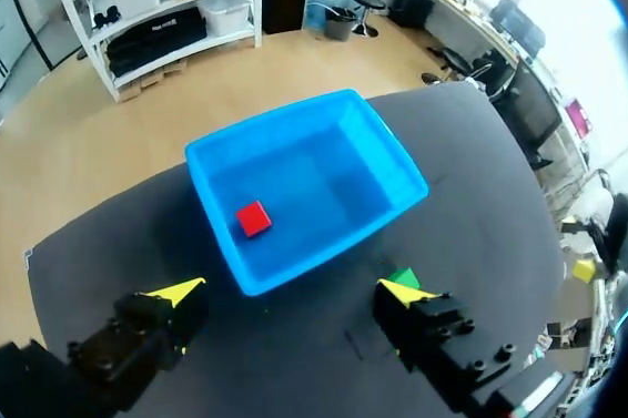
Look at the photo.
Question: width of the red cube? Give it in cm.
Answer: 2.9 cm, roughly.

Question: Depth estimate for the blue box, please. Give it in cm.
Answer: About 26.9 cm from the camera.

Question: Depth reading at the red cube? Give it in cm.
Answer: Maybe 24.4 cm.

